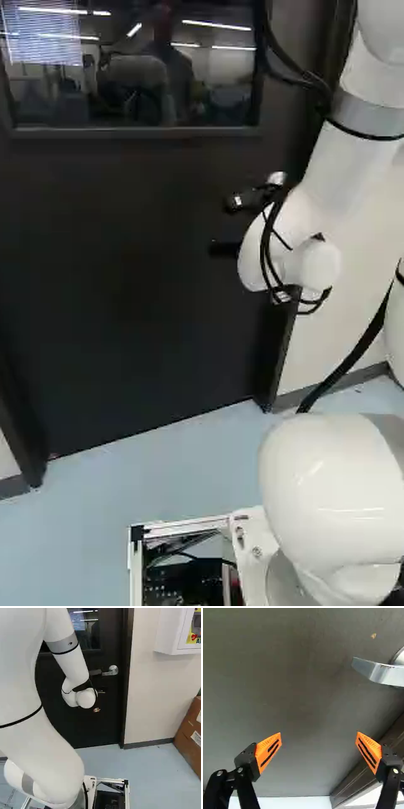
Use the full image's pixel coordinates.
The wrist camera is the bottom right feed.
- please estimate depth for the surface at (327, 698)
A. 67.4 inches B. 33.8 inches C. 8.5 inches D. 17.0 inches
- C.
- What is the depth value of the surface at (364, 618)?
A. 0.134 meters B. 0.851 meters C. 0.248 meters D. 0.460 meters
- A.
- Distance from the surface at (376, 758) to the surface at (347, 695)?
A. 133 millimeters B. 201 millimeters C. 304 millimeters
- A.
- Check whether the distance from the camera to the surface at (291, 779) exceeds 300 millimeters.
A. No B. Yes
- B.
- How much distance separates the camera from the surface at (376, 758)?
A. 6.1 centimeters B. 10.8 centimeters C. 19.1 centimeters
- B.
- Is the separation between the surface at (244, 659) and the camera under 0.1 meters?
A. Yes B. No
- B.
